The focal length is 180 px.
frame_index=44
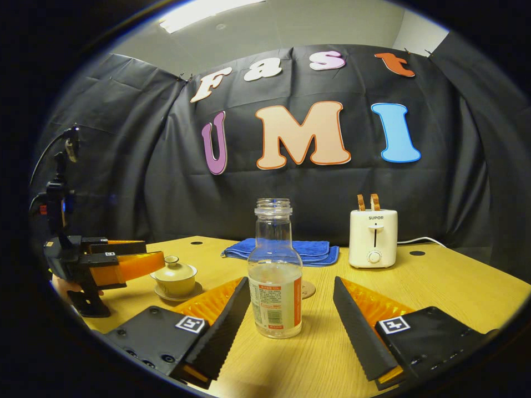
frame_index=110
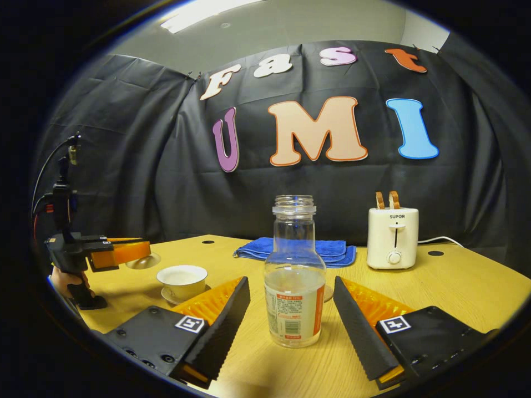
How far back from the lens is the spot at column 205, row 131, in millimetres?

~930 millimetres.

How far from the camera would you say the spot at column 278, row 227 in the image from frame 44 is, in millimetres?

~173 millimetres.

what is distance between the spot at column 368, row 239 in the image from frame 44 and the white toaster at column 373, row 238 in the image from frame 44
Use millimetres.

~12 millimetres.

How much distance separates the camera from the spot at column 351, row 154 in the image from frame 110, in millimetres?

~535 millimetres.

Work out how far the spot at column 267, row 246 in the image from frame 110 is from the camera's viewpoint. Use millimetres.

~580 millimetres.

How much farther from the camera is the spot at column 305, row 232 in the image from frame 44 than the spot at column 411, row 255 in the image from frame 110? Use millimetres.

367 millimetres.

